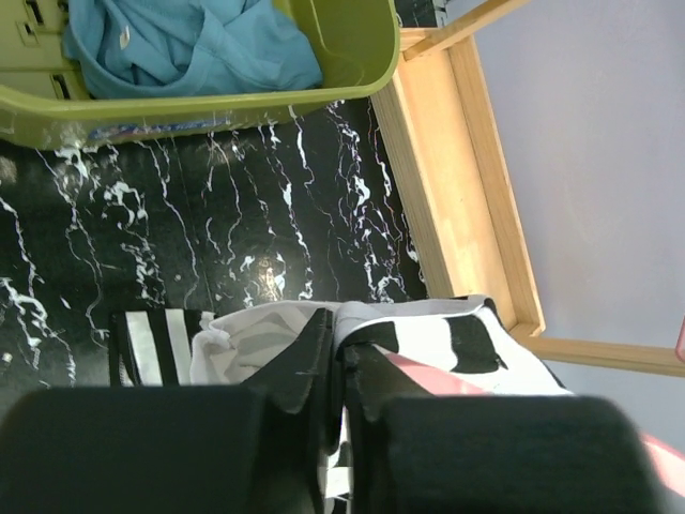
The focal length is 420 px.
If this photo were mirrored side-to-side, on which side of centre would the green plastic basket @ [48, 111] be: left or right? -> right
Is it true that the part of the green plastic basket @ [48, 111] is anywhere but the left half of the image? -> no
